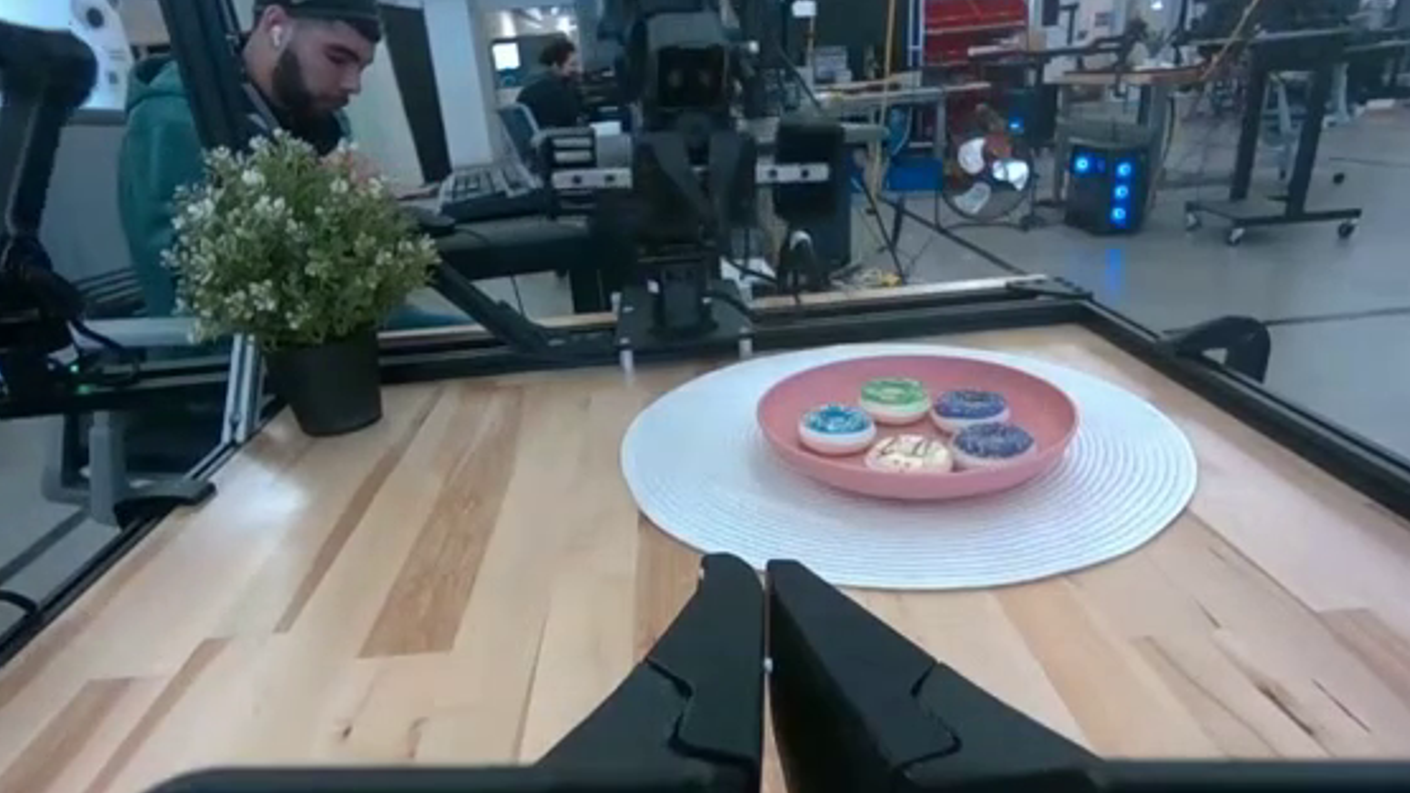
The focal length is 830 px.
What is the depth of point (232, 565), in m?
0.478
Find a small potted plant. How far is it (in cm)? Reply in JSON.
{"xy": [303, 255], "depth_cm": 55.6}
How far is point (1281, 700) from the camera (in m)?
0.320
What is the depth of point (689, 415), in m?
0.616
